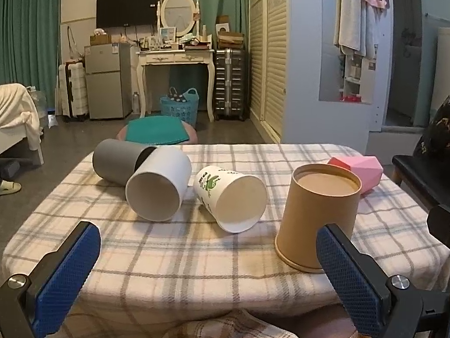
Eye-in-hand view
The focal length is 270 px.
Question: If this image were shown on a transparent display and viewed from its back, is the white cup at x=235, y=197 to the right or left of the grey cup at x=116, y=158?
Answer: left

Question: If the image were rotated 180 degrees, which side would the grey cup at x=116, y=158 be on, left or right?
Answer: right

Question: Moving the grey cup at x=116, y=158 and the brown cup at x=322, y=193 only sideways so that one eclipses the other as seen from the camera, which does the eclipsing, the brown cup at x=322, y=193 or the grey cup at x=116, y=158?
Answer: the brown cup

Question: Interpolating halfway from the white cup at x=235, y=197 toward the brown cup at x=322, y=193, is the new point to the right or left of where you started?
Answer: right

